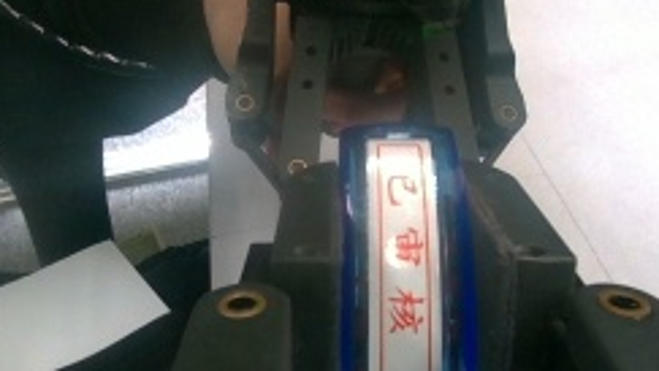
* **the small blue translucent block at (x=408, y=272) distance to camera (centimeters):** 8.7
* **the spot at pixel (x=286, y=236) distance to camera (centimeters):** 8.3
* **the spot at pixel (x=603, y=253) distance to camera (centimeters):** 30.3
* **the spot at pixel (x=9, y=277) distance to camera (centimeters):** 37.3
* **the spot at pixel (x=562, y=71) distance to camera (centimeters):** 40.9
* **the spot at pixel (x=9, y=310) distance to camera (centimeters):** 33.9
